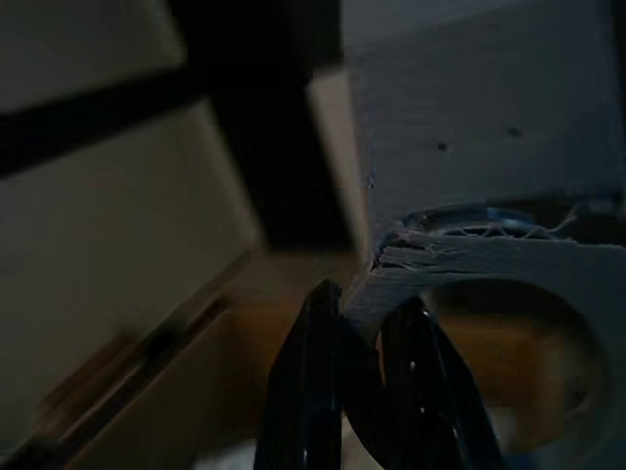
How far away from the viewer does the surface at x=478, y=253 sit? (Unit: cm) Along the camera's viewing axis, the surface at x=478, y=253 is 7.1 centimeters out.
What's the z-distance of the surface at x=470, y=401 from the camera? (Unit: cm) The surface at x=470, y=401 sits 6.8 centimeters from the camera.
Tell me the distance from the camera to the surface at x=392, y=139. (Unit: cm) In camera coordinates, the surface at x=392, y=139 has a depth of 7.6 centimeters.
